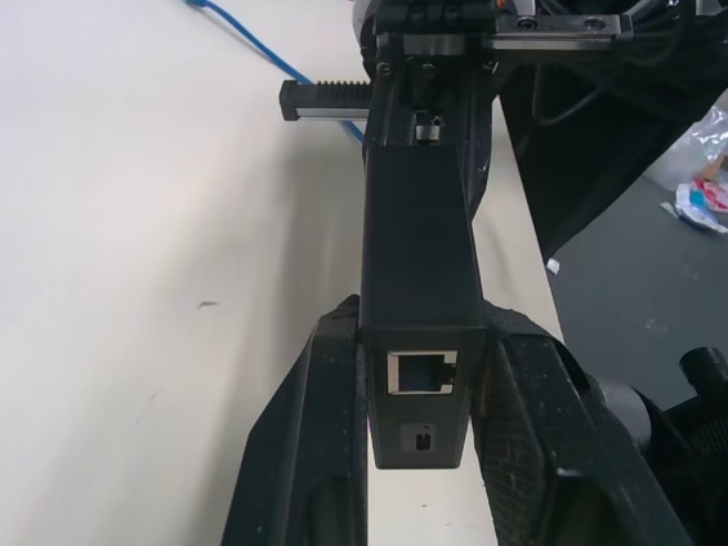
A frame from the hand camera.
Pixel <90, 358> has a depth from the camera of 0.18 m.
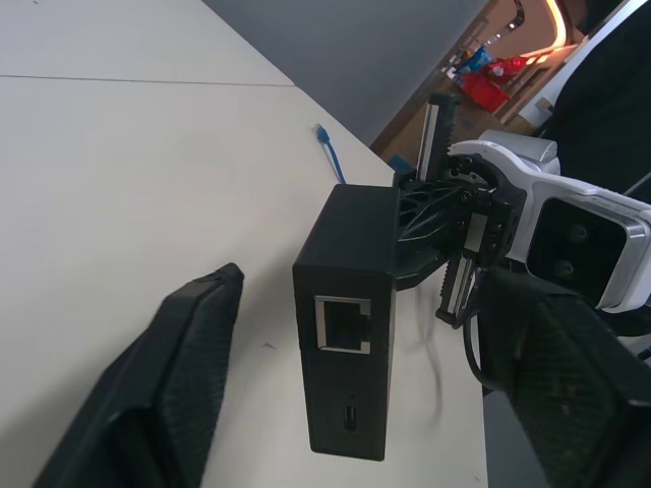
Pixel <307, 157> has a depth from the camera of 0.44 m.
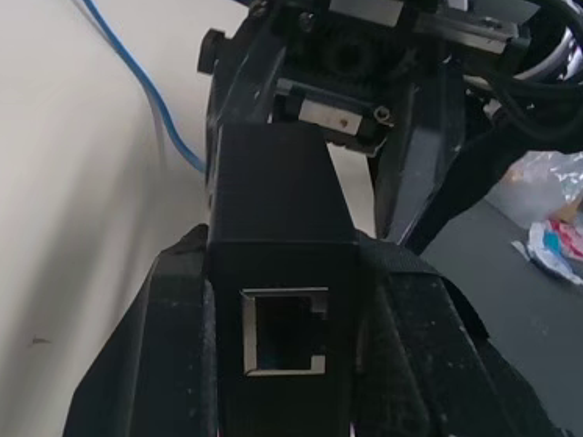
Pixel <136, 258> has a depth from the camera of 0.26 m.
